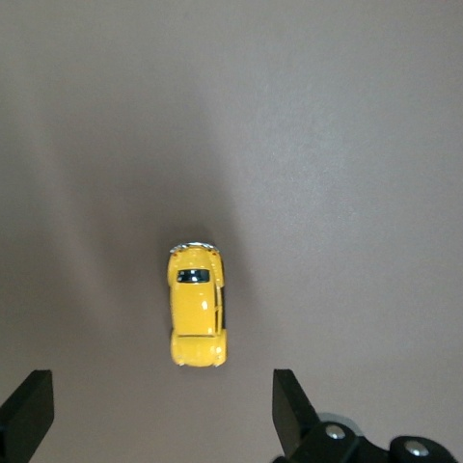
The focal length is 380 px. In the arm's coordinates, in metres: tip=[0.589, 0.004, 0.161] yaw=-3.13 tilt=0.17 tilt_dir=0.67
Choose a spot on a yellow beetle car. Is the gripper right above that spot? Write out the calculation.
Yellow beetle car: pixel (196, 280)
Spot straight below the gripper: (196, 283)
Offset right in the picture ≈ -0.001 m
Offset up in the picture ≈ 0.002 m
Picture right, in the arm's axes = (cos(yaw), sin(yaw)) = (cos(-3.13), sin(-3.13)) = (-1.000, -0.012)
Picture up, in the arm's axes = (-sin(yaw), cos(yaw)) = (0.012, -1.000)
Move = offset right × picture right + offset up × picture up = -0.001 × (-1.000, -0.012) + 0.002 × (0.012, -1.000) = (0.001, -0.002) m
Goal = tip + move = (0.589, 0.004) + (0.001, -0.002) = (0.590, 0.002) m
Length of the move = √(0.001² + (-0.002)²) = 0.002 m
Lined up (within 0.02 m)? 0.002 < 0.02, so yes
